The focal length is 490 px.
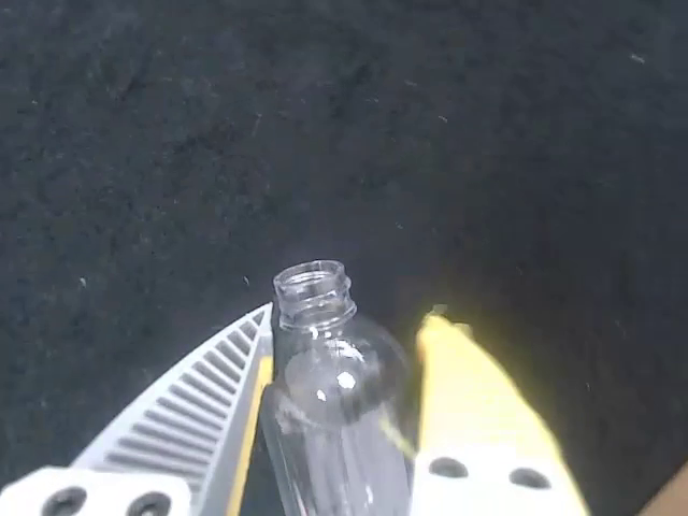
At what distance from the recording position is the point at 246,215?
0.517 ft

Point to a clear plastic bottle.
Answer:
[328, 409]

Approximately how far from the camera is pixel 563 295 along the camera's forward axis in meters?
0.17

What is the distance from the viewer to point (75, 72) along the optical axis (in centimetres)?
14.9

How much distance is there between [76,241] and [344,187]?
3.35 inches

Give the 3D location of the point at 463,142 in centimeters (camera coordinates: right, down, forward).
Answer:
(4.5, -3.7, 16.6)

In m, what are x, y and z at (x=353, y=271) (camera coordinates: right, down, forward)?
(0.007, 0.007, 0.163)

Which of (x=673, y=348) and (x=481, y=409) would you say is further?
(x=673, y=348)

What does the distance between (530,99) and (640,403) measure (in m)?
0.12

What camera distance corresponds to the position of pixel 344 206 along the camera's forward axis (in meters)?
0.16

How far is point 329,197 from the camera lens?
0.16 m

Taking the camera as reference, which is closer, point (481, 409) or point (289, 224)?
point (481, 409)

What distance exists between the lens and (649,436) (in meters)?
0.18

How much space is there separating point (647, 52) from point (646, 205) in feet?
0.18

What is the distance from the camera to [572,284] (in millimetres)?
174

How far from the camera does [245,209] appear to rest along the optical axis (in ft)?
0.52

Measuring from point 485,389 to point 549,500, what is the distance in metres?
0.03
